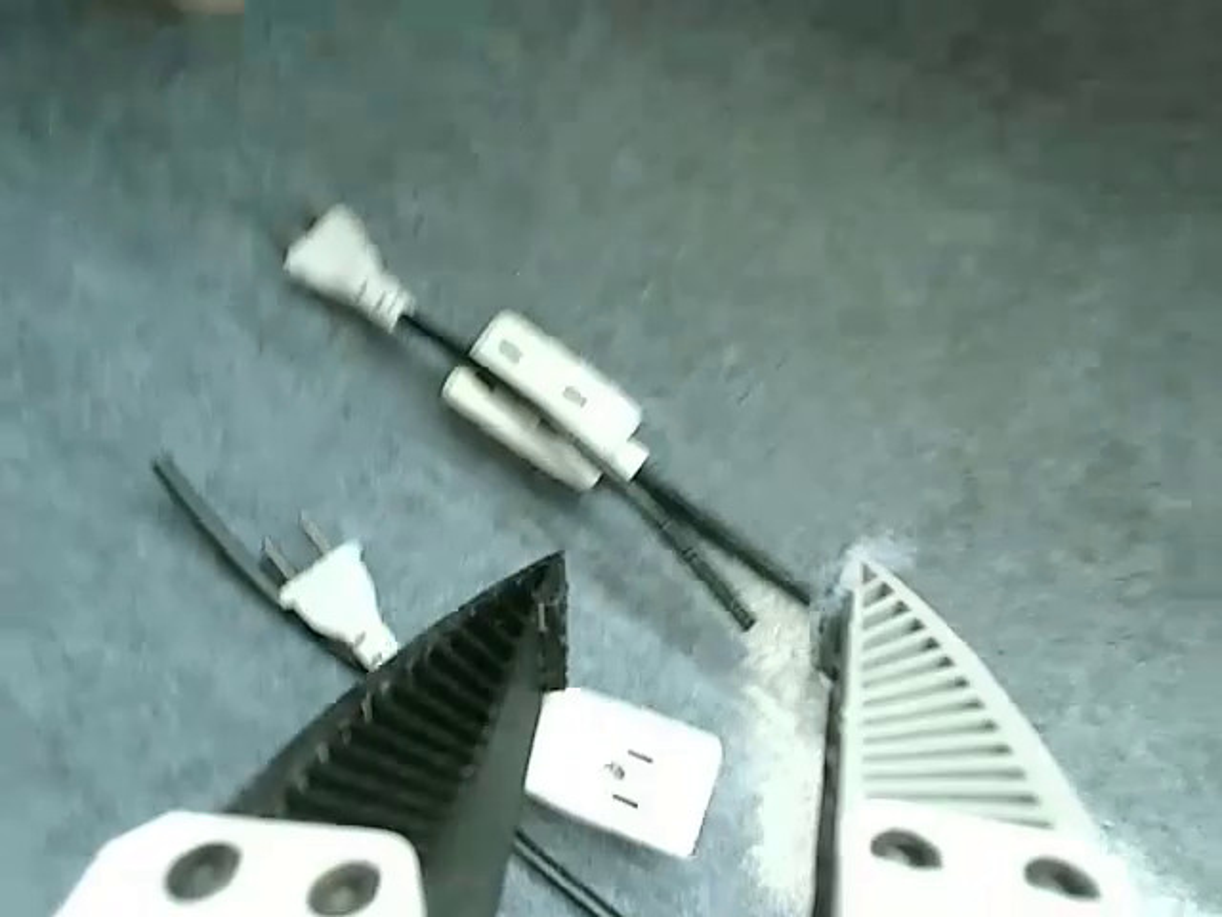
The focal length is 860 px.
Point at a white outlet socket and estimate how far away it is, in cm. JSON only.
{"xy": [621, 772], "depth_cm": 22.0}
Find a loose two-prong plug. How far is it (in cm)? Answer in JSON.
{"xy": [335, 597], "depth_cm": 23.9}
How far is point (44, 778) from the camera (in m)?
0.241
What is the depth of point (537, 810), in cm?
24.0
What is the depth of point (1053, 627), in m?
0.243
